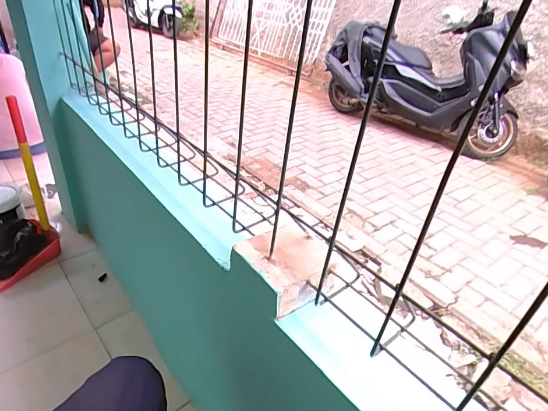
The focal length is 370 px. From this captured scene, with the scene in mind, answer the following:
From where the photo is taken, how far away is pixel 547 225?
88.54 inches

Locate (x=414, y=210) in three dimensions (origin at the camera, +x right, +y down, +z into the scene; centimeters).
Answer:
(87.7, 3.1, 234.6)

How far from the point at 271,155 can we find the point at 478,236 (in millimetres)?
1465

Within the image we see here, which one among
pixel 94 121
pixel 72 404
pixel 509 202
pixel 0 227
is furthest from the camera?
pixel 509 202

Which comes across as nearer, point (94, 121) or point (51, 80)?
point (94, 121)

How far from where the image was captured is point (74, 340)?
1126mm

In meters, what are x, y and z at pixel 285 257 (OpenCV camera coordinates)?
(0.018, 0.081, 0.572)

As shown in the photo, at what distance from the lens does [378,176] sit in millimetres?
2532

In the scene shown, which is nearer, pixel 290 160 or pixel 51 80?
pixel 51 80

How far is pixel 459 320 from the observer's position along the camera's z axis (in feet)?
5.48

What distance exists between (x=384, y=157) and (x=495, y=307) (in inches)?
53.40

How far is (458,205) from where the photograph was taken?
93.51 inches

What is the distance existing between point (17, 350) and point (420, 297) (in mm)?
1621

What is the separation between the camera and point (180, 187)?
30.69 inches

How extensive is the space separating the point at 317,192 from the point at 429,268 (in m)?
0.83

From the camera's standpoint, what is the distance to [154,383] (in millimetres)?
615

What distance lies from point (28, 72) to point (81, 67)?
0.977 feet

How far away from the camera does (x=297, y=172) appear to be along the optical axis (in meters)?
2.53

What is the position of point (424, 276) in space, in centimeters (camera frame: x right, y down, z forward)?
(72.6, 34.3, 181.6)

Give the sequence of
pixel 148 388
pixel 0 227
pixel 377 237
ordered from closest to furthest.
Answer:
pixel 148 388
pixel 0 227
pixel 377 237

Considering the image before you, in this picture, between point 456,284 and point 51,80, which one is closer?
point 51,80

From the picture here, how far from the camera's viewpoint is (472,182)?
2.65 metres

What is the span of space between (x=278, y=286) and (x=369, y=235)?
165.8 cm
